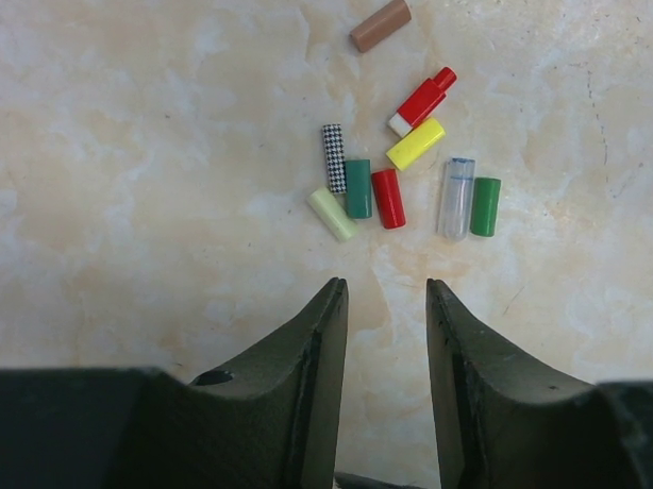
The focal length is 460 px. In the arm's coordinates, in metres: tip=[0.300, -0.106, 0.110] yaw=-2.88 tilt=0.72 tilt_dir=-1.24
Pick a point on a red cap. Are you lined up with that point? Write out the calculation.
Red cap: at (386, 188)
Where the gripper would land if lowered straight down: (397, 240)
Error right in the picture ~ -0.005 m
Error up in the picture ~ 0.028 m
Picture right, in the arm's axes = (cos(yaw), sin(yaw)) = (cos(-2.88), sin(-2.88)) = (-0.966, -0.259)
Picture up, in the arm's axes = (-sin(yaw), cos(yaw)) = (0.259, -0.966)
Move = error right * picture right + error up * picture up = -0.005 * (-0.966, -0.259) + 0.028 * (0.259, -0.966) = (0.012, -0.026) m
New position = tip + move = (0.300, -0.106) + (0.012, -0.026) = (0.312, -0.132) m
Distance to move = sqrt(0.012**2 + (-0.026)**2) = 0.029 m
Lined up (within 0.02 m)? 0.029 >= 0.02, so no
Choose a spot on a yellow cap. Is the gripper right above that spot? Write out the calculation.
Yellow cap: at (417, 142)
Where the gripper would land if lowered straight down: (397, 240)
Error right in the picture ~ 0.011 m
Error up in the picture ~ 0.051 m
Picture right, in the arm's axes = (cos(yaw), sin(yaw)) = (cos(-2.88), sin(-2.88)) = (-0.966, -0.259)
Picture up, in the arm's axes = (-sin(yaw), cos(yaw)) = (0.259, -0.966)
Move = error right * picture right + error up * picture up = 0.011 * (-0.966, -0.259) + 0.051 * (0.259, -0.966) = (0.003, -0.052) m
New position = tip + move = (0.300, -0.106) + (0.003, -0.052) = (0.303, -0.158) m
Distance to move = sqrt(0.003**2 + (-0.052)**2) = 0.052 m
Lined up (within 0.02 m)? 0.052 >= 0.02, so no
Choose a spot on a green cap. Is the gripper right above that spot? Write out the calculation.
Green cap: at (486, 191)
Where the gripper would land if lowered straight down: (397, 240)
Error right in the picture ~ 0.046 m
Error up in the picture ~ 0.026 m
Picture right, in the arm's axes = (cos(yaw), sin(yaw)) = (cos(-2.88), sin(-2.88)) = (-0.966, -0.259)
Picture up, in the arm's axes = (-sin(yaw), cos(yaw)) = (0.259, -0.966)
Move = error right * picture right + error up * picture up = 0.046 * (-0.966, -0.259) + 0.026 * (0.259, -0.966) = (-0.038, -0.037) m
New position = tip + move = (0.300, -0.106) + (-0.038, -0.037) = (0.262, -0.143) m
Distance to move = sqrt((-0.038)**2 + (-0.037)**2) = 0.053 m
Lined up (within 0.02 m)? 0.053 >= 0.02, so no
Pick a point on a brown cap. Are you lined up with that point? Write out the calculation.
Brown cap: at (383, 23)
Where the gripper would land if lowered straight down: (397, 240)
Error right in the picture ~ -0.007 m
Error up in the picture ~ 0.109 m
Picture right, in the arm's axes = (cos(yaw), sin(yaw)) = (cos(-2.88), sin(-2.88)) = (-0.966, -0.259)
Picture up, in the arm's axes = (-sin(yaw), cos(yaw)) = (0.259, -0.966)
Move = error right * picture right + error up * picture up = -0.007 * (-0.966, -0.259) + 0.109 * (0.259, -0.966) = (0.035, -0.103) m
New position = tip + move = (0.300, -0.106) + (0.035, -0.103) = (0.335, -0.209) m
Distance to move = sqrt(0.035**2 + (-0.103)**2) = 0.109 m
Lined up (within 0.02 m)? 0.109 >= 0.02, so no
